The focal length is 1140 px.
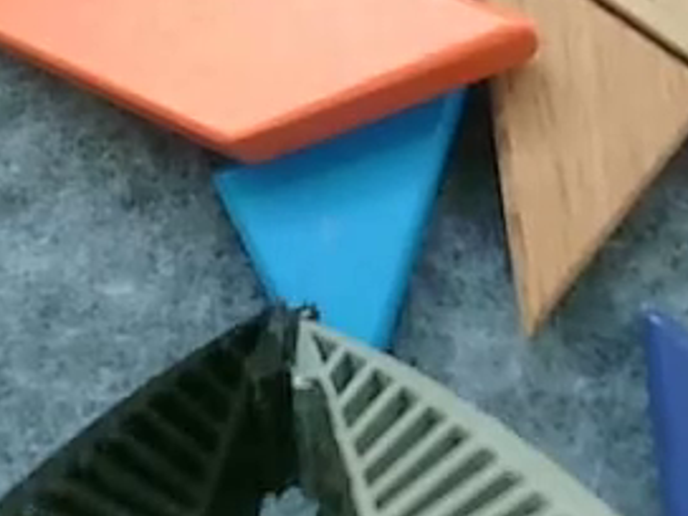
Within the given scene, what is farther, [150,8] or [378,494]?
[150,8]

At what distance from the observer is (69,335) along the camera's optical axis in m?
0.14

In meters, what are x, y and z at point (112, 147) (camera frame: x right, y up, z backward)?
(-0.028, 0.013, -0.138)

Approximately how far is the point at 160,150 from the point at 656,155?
5.8 cm

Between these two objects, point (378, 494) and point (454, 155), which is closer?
point (378, 494)

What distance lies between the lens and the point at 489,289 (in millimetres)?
131

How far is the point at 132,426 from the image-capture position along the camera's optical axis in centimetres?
10.5

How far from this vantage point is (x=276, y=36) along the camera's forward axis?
11.8cm

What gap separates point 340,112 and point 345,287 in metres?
0.02

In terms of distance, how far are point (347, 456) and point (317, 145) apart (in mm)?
39

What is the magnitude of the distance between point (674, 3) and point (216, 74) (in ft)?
0.16

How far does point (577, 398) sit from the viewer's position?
12.9cm

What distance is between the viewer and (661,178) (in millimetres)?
128

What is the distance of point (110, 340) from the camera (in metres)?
0.14

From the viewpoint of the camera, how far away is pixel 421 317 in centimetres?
13.2

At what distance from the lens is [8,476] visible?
0.14 metres

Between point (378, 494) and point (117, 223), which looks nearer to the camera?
point (378, 494)

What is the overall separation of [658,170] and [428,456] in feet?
0.14

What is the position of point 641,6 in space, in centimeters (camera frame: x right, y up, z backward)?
(3.1, 2.6, -11.8)

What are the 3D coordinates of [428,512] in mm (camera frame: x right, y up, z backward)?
(7, -20, -92)
